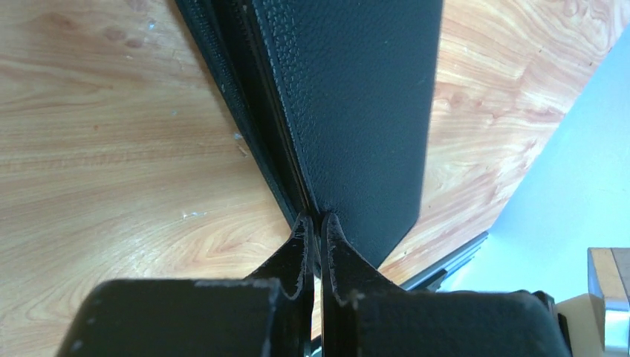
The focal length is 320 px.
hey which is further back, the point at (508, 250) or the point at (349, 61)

The point at (508, 250).

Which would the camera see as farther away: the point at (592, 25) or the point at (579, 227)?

The point at (579, 227).

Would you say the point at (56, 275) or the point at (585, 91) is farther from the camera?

The point at (585, 91).

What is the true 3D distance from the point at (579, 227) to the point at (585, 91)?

0.249 m.

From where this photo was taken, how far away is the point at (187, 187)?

0.133 m.

